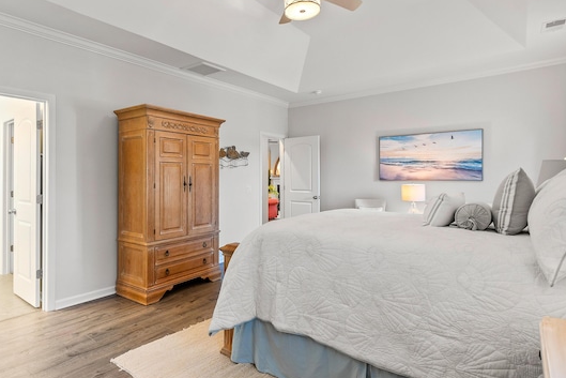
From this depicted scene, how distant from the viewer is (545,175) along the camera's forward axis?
325cm

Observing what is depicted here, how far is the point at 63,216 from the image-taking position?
3.26m

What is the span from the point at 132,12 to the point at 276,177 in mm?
7285

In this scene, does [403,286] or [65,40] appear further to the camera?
[65,40]

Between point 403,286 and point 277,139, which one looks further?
point 277,139

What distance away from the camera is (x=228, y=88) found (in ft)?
16.4

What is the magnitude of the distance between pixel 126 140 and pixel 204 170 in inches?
35.8

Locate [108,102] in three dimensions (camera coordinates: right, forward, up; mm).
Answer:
(-1862, 3584, 925)

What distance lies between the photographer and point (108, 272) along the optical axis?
3.62 meters

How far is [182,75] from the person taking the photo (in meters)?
4.33

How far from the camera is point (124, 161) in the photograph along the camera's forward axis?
358 centimetres

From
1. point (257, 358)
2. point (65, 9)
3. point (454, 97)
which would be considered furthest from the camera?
point (454, 97)

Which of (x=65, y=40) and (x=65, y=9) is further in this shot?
(x=65, y=40)

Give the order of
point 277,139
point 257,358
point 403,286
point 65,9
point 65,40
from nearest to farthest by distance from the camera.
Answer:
point 403,286 → point 257,358 → point 65,9 → point 65,40 → point 277,139

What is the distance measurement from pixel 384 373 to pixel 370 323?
243 mm

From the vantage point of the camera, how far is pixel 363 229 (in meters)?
2.09

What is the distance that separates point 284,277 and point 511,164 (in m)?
3.91

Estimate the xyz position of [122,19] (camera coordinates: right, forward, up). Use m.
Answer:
(-1.44, 3.01, 1.52)

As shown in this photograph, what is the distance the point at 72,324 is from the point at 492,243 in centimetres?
315

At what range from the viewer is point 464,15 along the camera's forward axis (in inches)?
149

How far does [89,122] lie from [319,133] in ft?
12.2

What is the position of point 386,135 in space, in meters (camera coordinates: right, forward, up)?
(1.59, 5.36, 0.83)

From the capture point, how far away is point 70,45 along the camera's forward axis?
3233 mm
